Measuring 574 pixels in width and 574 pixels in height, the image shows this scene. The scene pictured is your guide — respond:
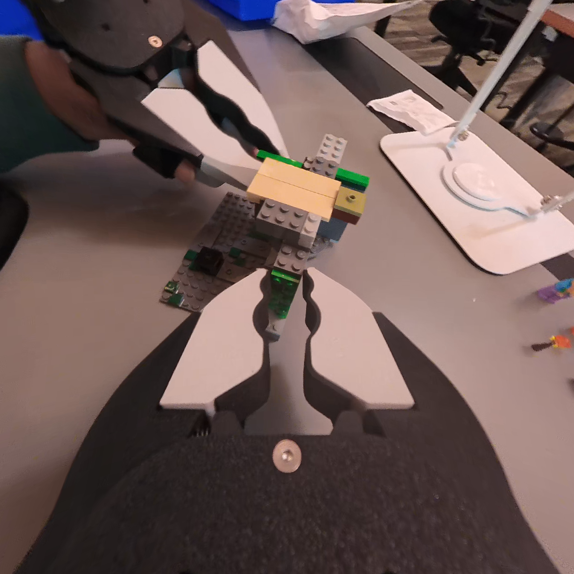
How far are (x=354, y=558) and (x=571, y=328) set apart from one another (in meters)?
0.31

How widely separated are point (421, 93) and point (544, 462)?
50.3 centimetres

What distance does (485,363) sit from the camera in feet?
0.64

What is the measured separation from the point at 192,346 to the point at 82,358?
5.45 inches

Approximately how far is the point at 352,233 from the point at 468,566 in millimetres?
230

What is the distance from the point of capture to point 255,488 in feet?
0.15

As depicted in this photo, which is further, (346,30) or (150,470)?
(346,30)

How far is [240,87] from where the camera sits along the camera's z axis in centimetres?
15.9

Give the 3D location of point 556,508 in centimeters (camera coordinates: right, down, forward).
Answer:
(17.4, 14.3, 15.6)

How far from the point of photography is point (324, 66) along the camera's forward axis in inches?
15.89

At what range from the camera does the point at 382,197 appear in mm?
273

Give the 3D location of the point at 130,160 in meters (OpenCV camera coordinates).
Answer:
(-0.164, -0.132, 0.252)

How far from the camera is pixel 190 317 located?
3.60 inches

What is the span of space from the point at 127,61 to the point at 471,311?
303 mm

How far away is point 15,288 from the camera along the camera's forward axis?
17.8 centimetres

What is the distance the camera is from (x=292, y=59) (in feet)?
1.32

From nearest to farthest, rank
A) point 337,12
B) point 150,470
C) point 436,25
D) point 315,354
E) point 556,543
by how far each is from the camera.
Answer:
1. point 150,470
2. point 315,354
3. point 556,543
4. point 337,12
5. point 436,25

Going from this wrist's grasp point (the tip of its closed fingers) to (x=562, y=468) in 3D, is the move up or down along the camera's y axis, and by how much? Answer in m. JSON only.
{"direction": "down", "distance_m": 0.134}

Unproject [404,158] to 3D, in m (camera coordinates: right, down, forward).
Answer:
(0.150, -0.163, 0.306)

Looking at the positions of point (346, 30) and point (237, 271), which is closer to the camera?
point (237, 271)

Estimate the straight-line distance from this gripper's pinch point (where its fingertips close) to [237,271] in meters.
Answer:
0.07

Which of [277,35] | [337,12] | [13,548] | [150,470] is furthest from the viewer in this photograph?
[277,35]

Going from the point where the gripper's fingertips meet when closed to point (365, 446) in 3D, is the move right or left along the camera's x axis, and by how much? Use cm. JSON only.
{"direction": "right", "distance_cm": 1.6}

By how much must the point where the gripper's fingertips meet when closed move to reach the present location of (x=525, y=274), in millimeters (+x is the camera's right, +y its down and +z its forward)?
(243, -4, 101)

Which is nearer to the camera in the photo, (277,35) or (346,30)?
(346,30)

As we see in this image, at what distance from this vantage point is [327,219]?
0.428ft

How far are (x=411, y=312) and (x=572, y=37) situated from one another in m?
1.63
